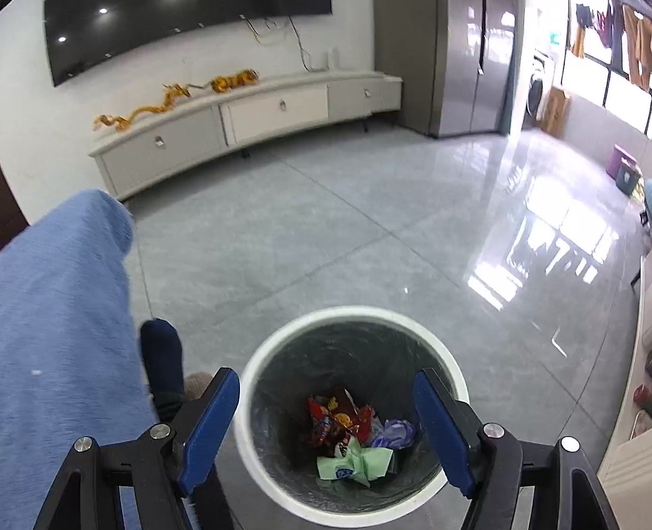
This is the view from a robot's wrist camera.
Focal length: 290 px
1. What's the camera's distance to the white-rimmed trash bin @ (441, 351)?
29.5 cm
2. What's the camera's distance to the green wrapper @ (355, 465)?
31.4 cm
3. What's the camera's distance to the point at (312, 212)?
107.4 cm
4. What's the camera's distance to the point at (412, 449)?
33.6 cm
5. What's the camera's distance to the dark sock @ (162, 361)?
41.1 cm
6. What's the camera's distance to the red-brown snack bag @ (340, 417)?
36.4 cm
